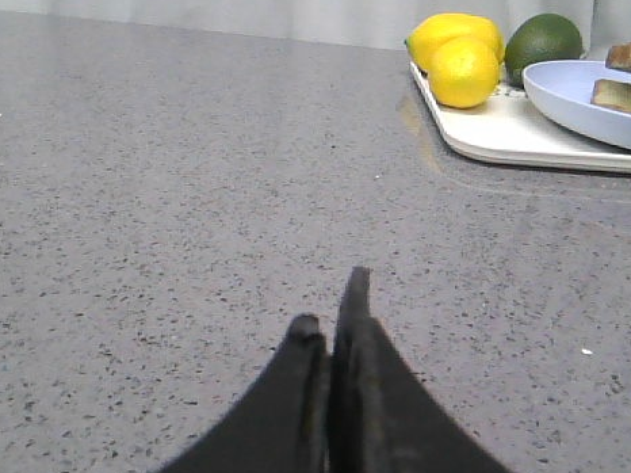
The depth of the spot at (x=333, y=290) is twenty-nine centimetres.
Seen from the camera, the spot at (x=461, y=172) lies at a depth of forty-two centimetres.
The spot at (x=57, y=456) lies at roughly twenty centimetres from the camera.
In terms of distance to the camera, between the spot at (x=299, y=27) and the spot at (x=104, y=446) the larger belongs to the spot at (x=299, y=27).
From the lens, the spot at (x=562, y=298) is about twenty-nine centimetres away.
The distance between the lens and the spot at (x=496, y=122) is fifty-two centimetres.
